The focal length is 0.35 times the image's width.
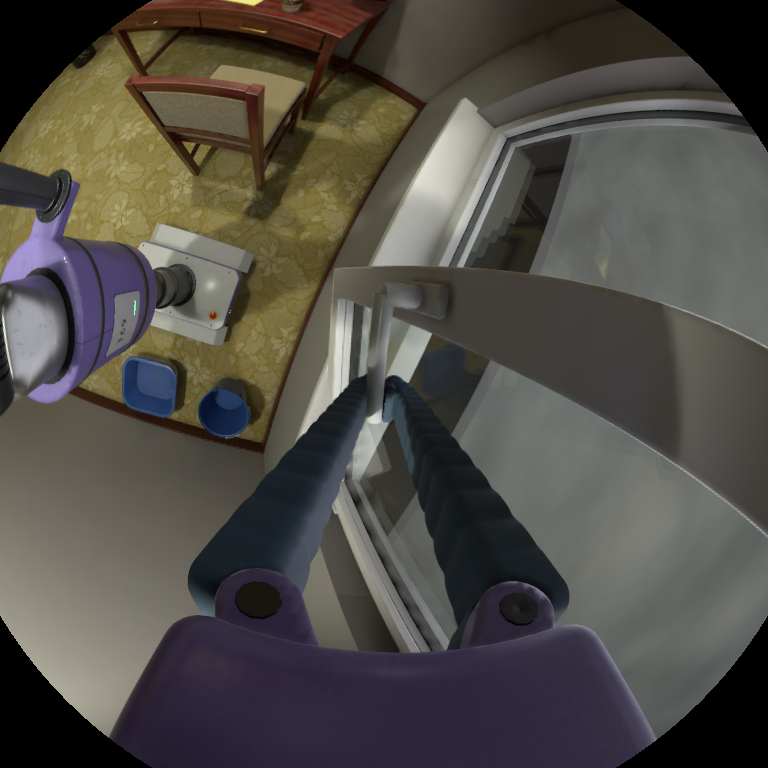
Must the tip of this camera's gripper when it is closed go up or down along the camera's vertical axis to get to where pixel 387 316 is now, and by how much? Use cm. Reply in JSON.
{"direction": "up", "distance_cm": 6.9}

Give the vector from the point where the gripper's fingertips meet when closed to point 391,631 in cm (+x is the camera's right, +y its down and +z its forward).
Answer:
(1.8, 47.0, 6.9)

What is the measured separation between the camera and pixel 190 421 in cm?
137.4

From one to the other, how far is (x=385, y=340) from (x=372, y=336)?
1.2 cm

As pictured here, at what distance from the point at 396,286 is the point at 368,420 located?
12.6 centimetres

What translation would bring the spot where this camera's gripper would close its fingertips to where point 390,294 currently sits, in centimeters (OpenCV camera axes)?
(0.8, -8.6, -9.3)

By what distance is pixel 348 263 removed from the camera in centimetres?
105.3

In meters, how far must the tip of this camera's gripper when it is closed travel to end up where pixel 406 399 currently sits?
0.072

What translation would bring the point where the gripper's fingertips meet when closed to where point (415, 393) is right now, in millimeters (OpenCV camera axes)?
(33, -5, -43)

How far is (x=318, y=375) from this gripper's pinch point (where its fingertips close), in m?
0.674

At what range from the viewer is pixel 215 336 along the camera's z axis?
1168 mm

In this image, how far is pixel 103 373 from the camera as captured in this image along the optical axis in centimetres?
100.7

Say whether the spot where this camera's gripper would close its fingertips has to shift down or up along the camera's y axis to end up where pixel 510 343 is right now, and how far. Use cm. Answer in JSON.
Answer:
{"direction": "up", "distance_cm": 3.9}

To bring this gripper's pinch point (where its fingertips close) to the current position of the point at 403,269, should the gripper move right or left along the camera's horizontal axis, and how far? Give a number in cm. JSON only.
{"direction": "right", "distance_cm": 2.4}

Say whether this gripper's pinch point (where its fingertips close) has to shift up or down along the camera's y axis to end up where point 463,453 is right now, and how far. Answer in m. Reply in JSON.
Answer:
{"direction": "down", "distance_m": 0.021}

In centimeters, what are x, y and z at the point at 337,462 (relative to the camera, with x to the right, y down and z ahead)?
(-2.2, 3.6, 12.0)

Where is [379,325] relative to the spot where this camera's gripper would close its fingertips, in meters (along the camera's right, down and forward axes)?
(-0.001, -0.062, -0.083)

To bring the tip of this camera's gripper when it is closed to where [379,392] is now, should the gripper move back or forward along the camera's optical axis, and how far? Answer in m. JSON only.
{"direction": "back", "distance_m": 0.058}

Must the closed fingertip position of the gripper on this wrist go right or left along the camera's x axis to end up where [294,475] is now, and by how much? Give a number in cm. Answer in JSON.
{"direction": "left", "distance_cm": 3.0}
